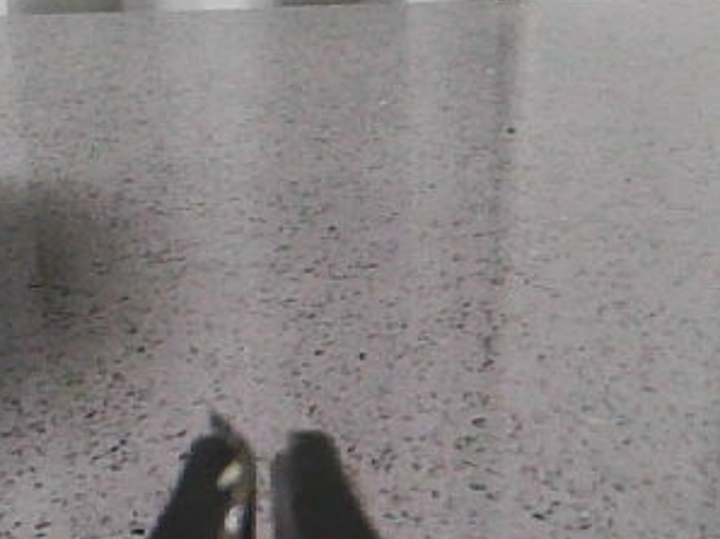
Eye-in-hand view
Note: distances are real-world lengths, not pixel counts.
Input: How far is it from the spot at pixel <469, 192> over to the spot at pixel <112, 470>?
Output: 7.2 inches
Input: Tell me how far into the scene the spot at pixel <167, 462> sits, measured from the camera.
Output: 10.6 inches
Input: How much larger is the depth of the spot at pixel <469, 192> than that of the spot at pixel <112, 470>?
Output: 5.5 inches
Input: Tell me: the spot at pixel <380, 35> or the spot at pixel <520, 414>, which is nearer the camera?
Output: the spot at pixel <520, 414>
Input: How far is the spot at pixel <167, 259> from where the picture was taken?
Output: 14.2 inches
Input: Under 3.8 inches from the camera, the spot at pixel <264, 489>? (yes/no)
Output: no
